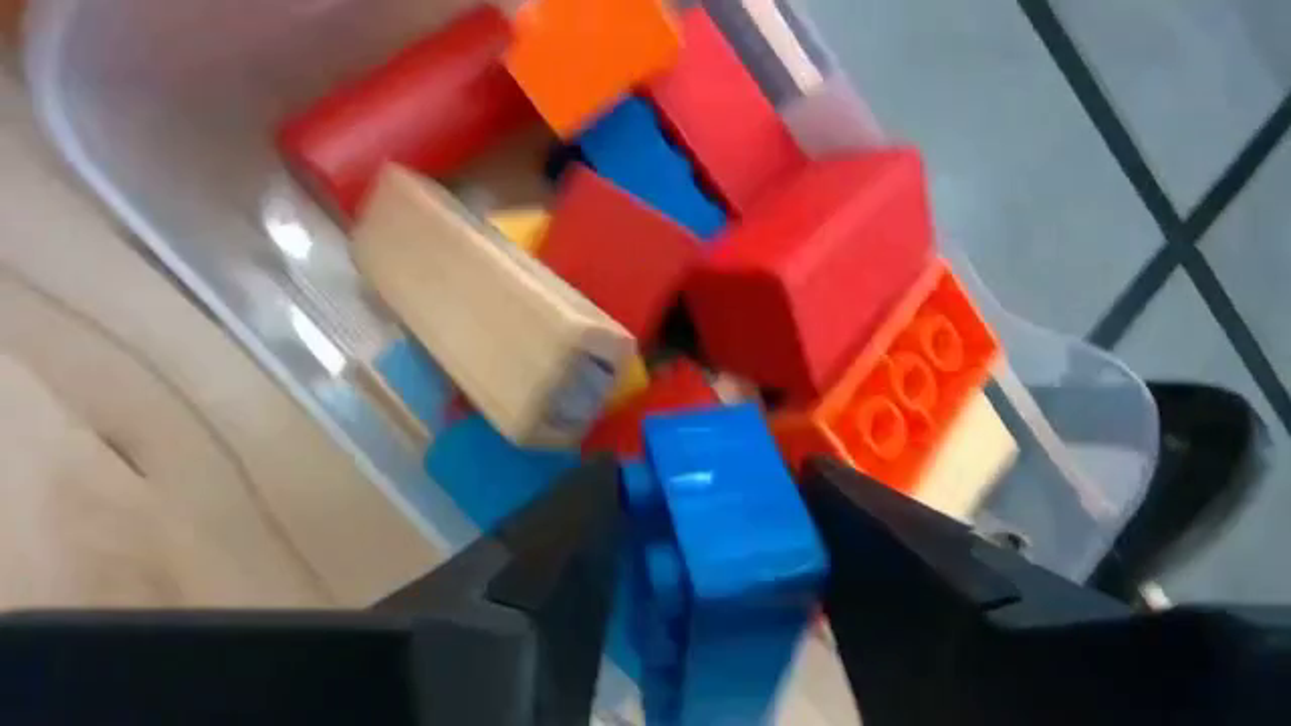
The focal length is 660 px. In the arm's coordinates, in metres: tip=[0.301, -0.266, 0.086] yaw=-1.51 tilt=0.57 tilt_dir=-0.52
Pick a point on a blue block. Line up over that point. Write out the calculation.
Blue block: at (731, 519)
Where the gripper would land: (713, 478)
Error right in the image ~ -0.005 m (as if seen from straight overhead; perspective puts the point's pixel right of the landing spot)
Error up in the image ~ -0.004 m
Image right, in the arm's axes = (cos(yaw), sin(yaw)) = (cos(-1.51), sin(-1.51)) = (0.061, -0.998)
Image up, in the arm's axes = (-sin(yaw), cos(yaw)) = (0.998, 0.061)
Move = error right * image right + error up * image up = -0.005 * (0.061, -0.998) + (-0.004) * (0.998, 0.061) = (-0.004, 0.005) m
New position = tip + move = (0.301, -0.266) + (-0.004, 0.005) = (0.297, -0.261) m
Length of the move = sqrt((-0.004)**2 + 0.005**2) = 0.006 m
Lined up to begin with (within 0.02 m)? 0.006 < 0.02, so yes
